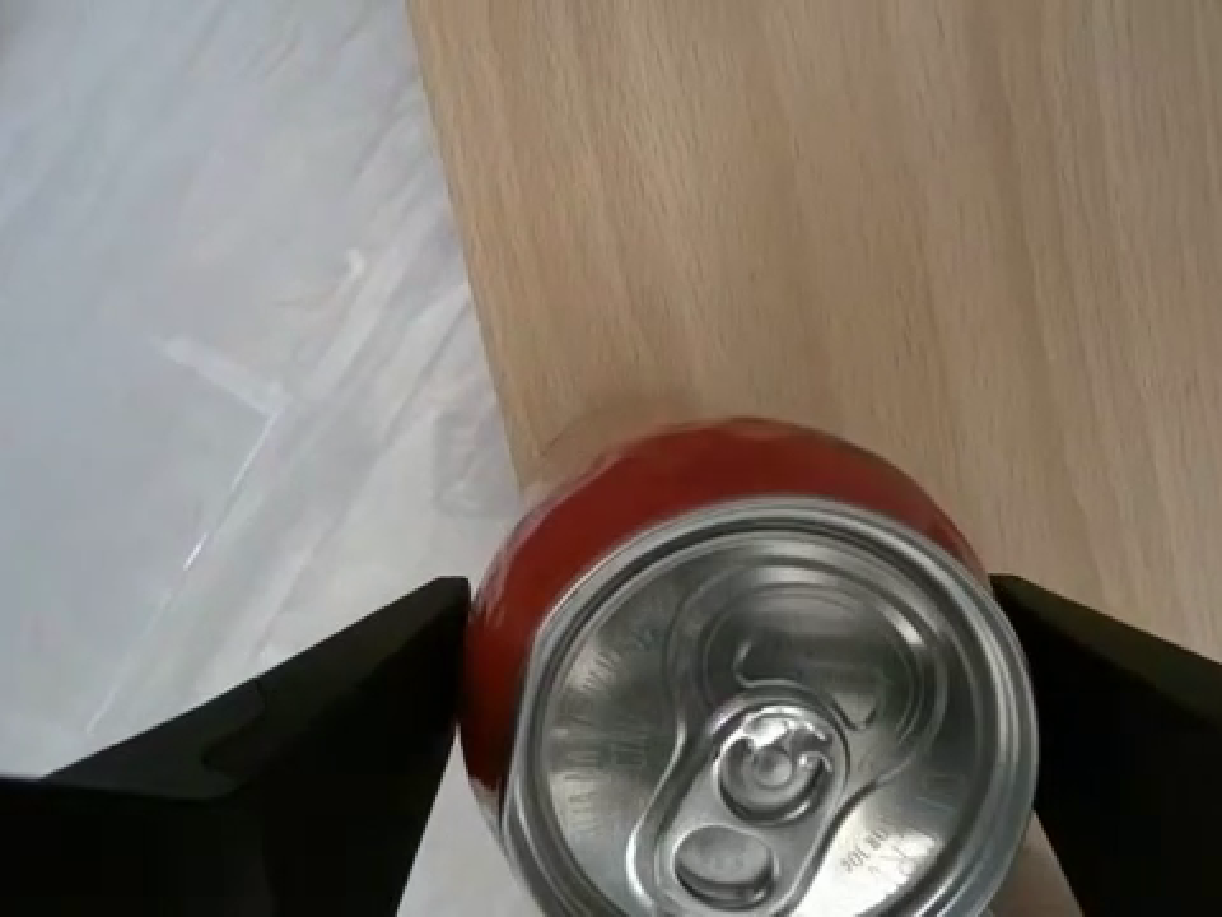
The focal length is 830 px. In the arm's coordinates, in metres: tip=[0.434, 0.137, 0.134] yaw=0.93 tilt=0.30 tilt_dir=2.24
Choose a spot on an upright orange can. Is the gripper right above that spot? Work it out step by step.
Upright orange can: pixel (747, 714)
Going straight down, the gripper lands at: (714, 610)
Gap right in the image ≈ -0.002 m
Gap up in the image ≈ -0.004 m
Image right, in the arm's axes = (cos(yaw), sin(yaw)) = (cos(0.93), sin(0.93)) = (0.598, 0.802)
Image up, in the arm's axes = (-sin(yaw), cos(yaw)) = (-0.802, 0.598)
Move = gap right · image right + gap up · image up = -0.002 · (0.598, 0.802) + (-0.004) · (-0.802, 0.598) = (0.002, -0.004) m
Goal = tip + move = (0.434, 0.137) + (0.002, -0.004) = (0.436, 0.133) m
Distance to move = √(0.002² + (-0.004)²) = 0.004 m
Lined up (within 0.02 m)? 0.004 < 0.02, so yes
